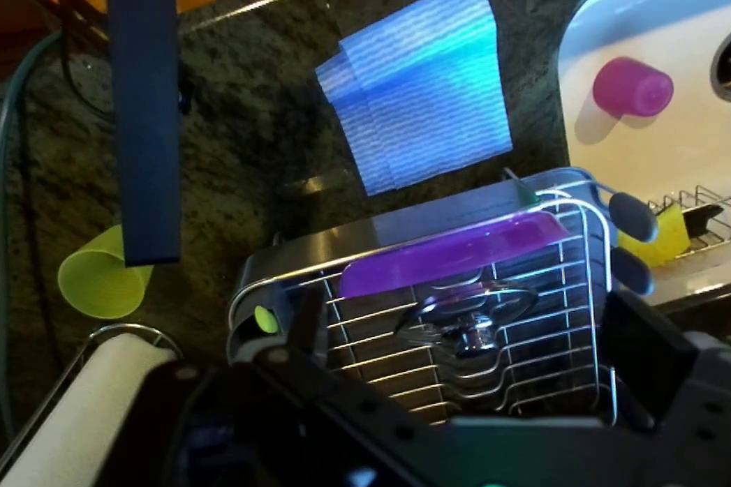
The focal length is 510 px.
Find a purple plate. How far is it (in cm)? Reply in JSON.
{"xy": [452, 255], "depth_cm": 32.8}
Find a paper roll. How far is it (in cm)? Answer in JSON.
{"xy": [82, 433], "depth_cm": 46.8}
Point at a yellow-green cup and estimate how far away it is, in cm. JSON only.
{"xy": [103, 278], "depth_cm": 49.9}
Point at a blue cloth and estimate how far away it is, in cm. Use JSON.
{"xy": [424, 98], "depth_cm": 49.6}
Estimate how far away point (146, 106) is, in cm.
26.2
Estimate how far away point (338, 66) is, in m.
0.45
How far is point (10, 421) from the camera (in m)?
0.53
